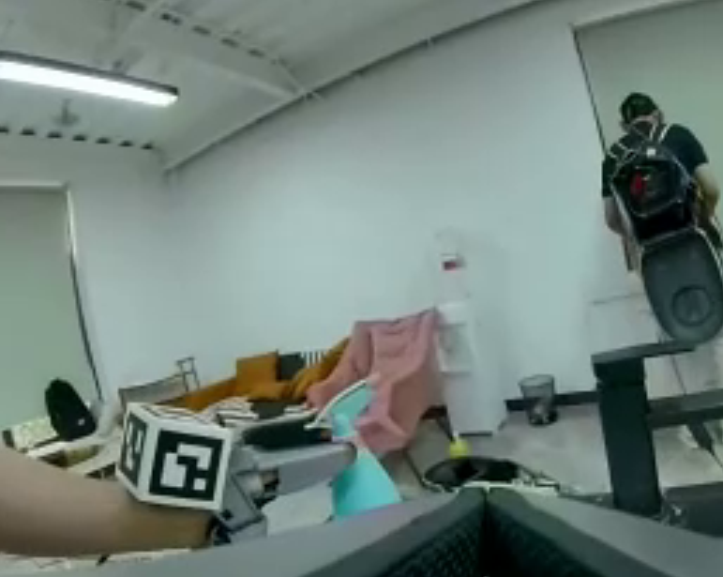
Roughly how far is the spot at pixel (490,454) from the spot at pixel (310,198) in the actual scene?
a: 240 centimeters
b: 167 centimeters
a
How far is the spot at pixel (310,198) from me, looking through this camera?
a: 352 centimeters
b: 34 centimeters
c: 161 centimeters
d: 74 centimeters
a
Kindly provide the distance between the spot at pixel (128,356) and the spot at pixel (279,12).
a: 1515 centimeters
b: 318 centimeters
c: 146 centimeters
d: 694 centimeters
b
Depth of the spot at pixel (437,288) from the viewer?
a: 267 centimeters
b: 453 centimeters
a
Between the spot at pixel (128,356) and the spot at pixel (279,12), which is nearer the lens?
a: the spot at pixel (128,356)
b: the spot at pixel (279,12)
b
Compare the depth of the spot at pixel (490,454) and the spot at pixel (516,288). Which is farther?
a: the spot at pixel (516,288)
b: the spot at pixel (490,454)
a
Distance of the spot at pixel (718,372) from the lens?
a: 98 centimeters
b: 151 centimeters
b
